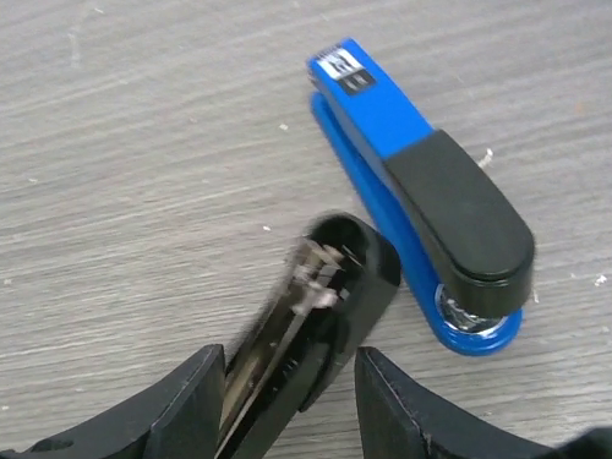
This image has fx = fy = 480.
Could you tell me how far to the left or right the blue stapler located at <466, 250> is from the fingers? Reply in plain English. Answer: The TCP must translate sideways to align with the blue stapler located at <466, 250>, by 2.1 inches right.
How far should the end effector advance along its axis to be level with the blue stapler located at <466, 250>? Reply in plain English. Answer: To be level with the blue stapler located at <466, 250>, the gripper must still advance 0.9 inches.
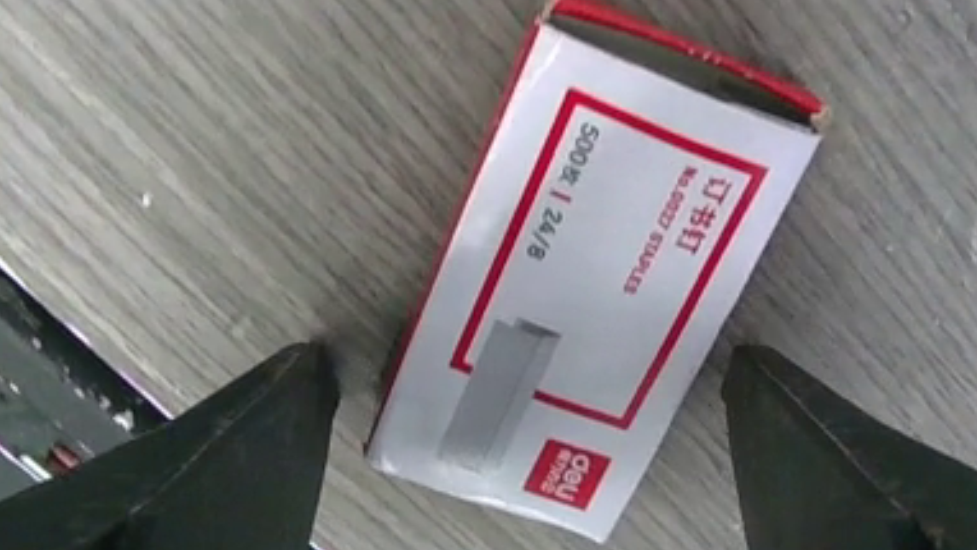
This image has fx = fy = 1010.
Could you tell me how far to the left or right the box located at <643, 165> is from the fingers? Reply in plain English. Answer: The TCP must translate sideways to align with the box located at <643, 165>, by 0.6 inches right.
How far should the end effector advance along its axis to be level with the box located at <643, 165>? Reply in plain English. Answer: To be level with the box located at <643, 165>, the gripper must still advance 0.3 inches.
